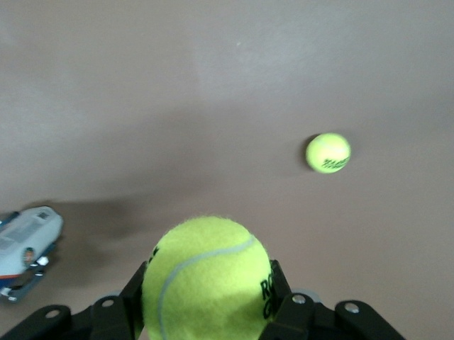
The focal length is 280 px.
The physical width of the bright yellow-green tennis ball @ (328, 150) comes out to 69 mm.
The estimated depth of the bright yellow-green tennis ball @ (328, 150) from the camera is 438 mm.
